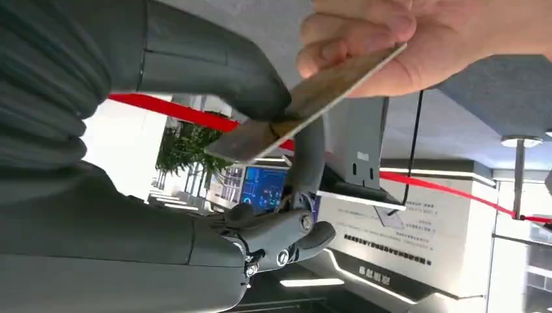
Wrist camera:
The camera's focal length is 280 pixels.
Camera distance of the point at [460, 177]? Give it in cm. 470.7 cm
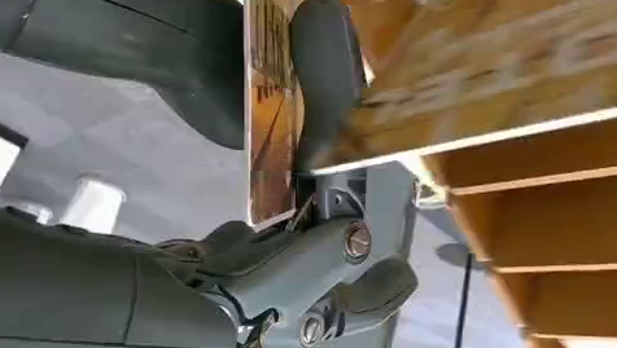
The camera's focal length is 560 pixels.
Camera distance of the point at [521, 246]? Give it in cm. 15.3 cm
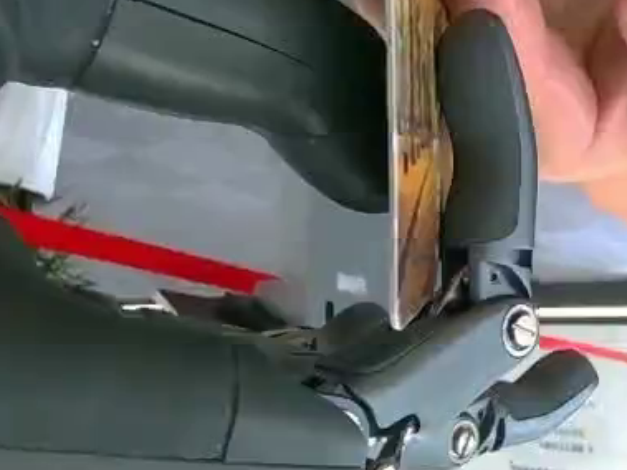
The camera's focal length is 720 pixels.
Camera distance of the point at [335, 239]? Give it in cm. 129.9 cm
